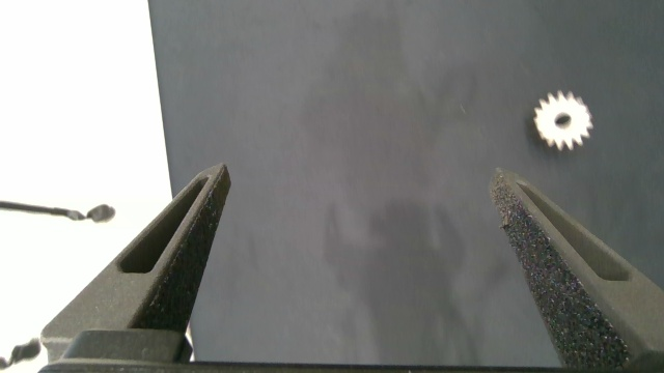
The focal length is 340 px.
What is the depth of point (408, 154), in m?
0.335
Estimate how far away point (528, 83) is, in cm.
31.3
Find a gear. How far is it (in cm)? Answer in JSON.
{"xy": [563, 117], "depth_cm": 29.1}
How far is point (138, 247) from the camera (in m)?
0.082
